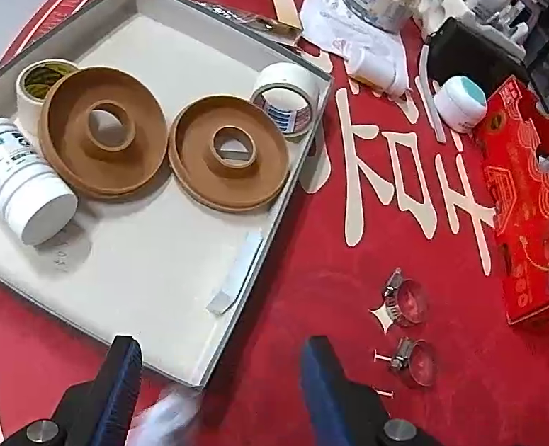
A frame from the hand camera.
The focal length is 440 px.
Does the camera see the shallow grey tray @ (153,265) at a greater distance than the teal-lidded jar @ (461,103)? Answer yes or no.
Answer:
no
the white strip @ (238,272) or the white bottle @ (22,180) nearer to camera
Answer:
the white bottle
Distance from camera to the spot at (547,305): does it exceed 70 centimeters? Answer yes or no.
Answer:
no
